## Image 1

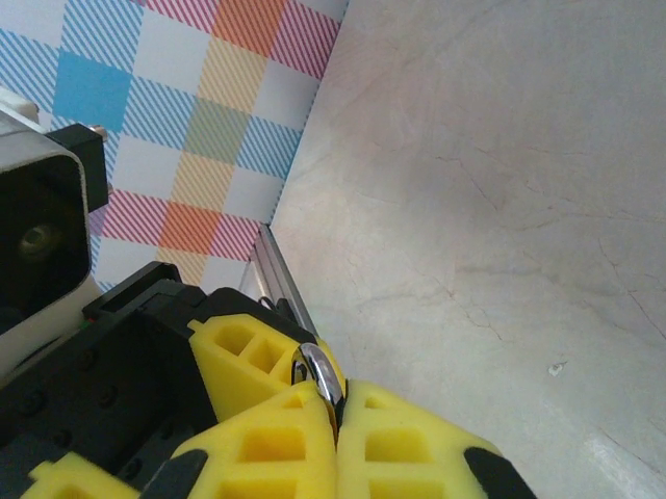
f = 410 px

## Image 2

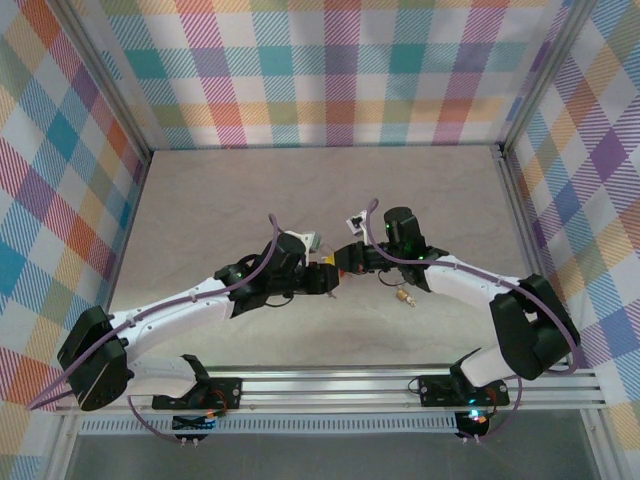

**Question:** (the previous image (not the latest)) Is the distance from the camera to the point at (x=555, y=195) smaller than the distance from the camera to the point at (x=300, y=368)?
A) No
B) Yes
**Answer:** A) No

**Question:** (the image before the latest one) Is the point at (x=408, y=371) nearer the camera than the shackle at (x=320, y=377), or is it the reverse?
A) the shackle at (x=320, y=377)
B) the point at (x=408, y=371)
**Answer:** A) the shackle at (x=320, y=377)

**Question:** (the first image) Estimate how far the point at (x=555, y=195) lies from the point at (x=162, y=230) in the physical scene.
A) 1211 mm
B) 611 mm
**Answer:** B) 611 mm

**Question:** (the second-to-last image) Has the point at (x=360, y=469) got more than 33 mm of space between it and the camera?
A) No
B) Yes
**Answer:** B) Yes

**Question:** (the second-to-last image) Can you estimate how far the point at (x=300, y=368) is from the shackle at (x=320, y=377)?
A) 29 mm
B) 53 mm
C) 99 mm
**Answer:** A) 29 mm

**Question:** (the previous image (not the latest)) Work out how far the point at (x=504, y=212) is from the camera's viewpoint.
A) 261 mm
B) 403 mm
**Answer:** A) 261 mm

